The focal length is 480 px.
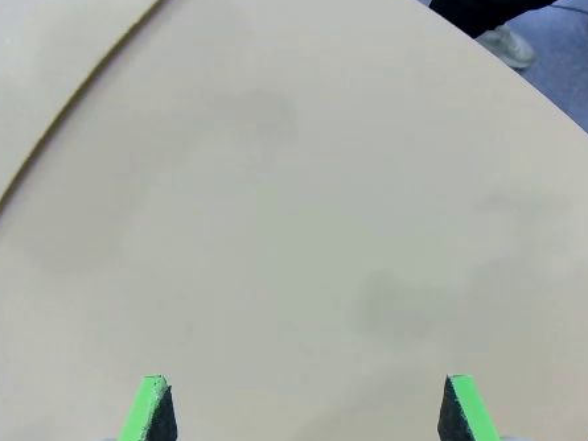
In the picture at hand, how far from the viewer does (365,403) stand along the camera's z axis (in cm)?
34.8

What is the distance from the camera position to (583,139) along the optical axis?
1.312ft

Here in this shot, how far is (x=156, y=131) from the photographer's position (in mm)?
384

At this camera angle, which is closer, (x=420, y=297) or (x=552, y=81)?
(x=420, y=297)

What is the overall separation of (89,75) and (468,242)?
0.361 m

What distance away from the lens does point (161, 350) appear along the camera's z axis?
1.156ft

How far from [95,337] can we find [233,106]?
0.714ft

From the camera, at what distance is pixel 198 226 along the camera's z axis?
1.214 ft

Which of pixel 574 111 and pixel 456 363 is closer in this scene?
pixel 456 363

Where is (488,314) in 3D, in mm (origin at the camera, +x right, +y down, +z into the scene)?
(159, 76, 364)

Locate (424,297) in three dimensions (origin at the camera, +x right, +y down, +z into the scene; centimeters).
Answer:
(10.3, 6.1, 36.5)

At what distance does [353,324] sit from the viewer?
1.180ft

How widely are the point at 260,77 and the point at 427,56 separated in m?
0.151

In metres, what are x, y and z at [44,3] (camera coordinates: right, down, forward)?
(-0.208, -0.182, 0.330)

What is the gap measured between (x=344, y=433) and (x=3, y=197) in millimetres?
352

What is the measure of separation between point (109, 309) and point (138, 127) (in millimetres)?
150

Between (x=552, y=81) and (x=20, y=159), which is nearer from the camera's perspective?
(x=20, y=159)

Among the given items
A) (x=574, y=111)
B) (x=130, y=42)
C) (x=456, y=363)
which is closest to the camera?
(x=456, y=363)

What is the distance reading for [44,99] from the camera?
1.192 ft

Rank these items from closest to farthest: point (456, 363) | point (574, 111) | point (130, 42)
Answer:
point (456, 363) < point (130, 42) < point (574, 111)

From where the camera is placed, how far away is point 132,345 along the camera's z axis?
0.352 metres

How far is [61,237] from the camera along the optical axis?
364 millimetres

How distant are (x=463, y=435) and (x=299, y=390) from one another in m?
0.259
